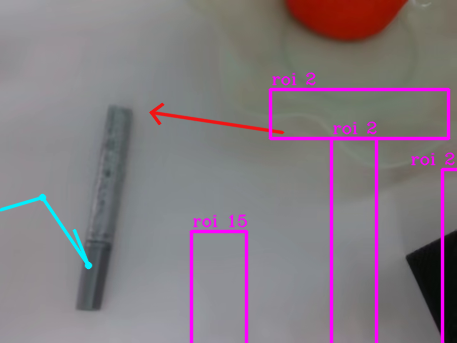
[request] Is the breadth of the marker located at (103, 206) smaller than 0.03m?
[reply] yep
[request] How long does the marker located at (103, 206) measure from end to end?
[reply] Lengthwise, the marker located at (103, 206) comes in at around 0.111m.
